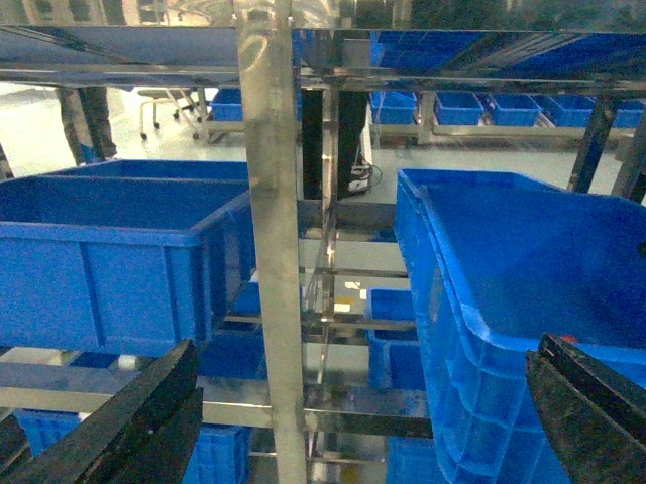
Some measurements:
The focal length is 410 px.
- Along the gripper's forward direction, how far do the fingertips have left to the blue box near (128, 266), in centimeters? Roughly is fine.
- 32cm.
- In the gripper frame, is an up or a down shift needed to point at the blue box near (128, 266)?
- Down.
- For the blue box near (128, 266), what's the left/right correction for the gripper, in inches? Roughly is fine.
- Left by 9in.
